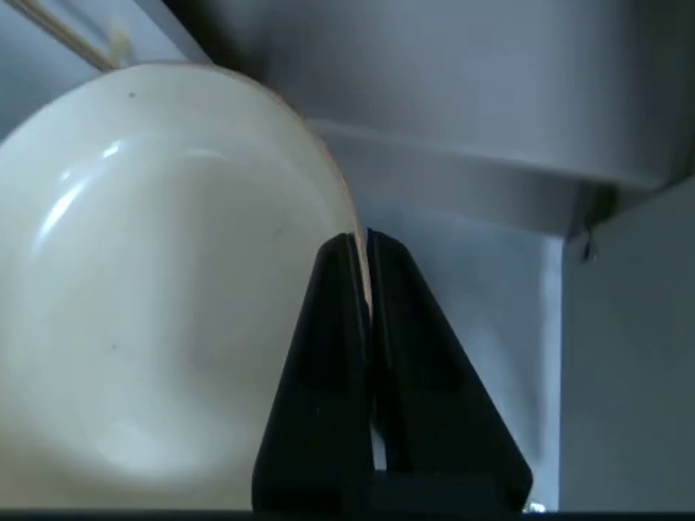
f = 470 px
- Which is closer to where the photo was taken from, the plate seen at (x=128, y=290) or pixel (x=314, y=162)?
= pixel (x=314, y=162)
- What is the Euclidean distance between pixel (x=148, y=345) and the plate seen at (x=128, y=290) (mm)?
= 23
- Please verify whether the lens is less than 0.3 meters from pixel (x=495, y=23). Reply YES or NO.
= NO.
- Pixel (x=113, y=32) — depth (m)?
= 0.314
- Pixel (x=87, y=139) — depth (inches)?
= 6.7
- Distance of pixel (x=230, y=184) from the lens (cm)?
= 17.0
